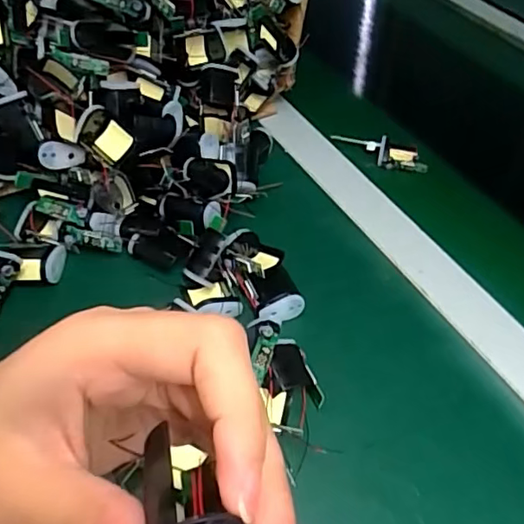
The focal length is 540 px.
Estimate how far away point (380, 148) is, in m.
0.564
